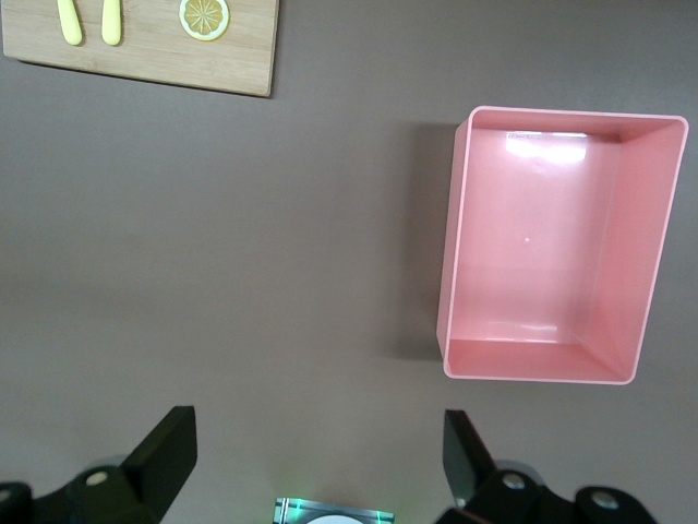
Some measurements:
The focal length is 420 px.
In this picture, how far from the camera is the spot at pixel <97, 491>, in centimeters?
Maybe 10.0 centimeters.
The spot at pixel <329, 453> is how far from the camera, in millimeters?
668 millimeters or so.
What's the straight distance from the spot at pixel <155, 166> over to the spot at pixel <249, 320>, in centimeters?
About 24.7 centimeters apart.
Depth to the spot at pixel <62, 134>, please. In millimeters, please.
Somewhere near 555 millimeters.
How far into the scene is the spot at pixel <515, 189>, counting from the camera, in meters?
I'd say 0.571 meters.
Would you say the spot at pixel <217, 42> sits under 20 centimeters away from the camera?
no
